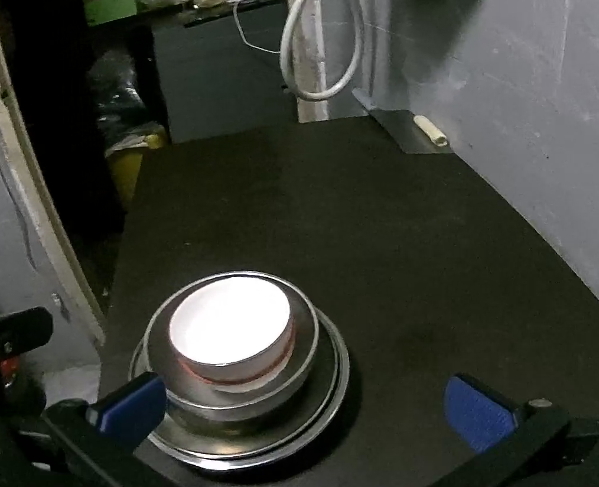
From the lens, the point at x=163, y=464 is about 28.3 cm away.
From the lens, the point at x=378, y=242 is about 47.5 cm away.
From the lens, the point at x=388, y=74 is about 82.7 cm away.
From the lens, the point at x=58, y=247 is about 106.5 cm away.
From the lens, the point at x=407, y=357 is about 34.7 cm away.
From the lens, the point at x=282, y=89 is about 134.7 cm away.
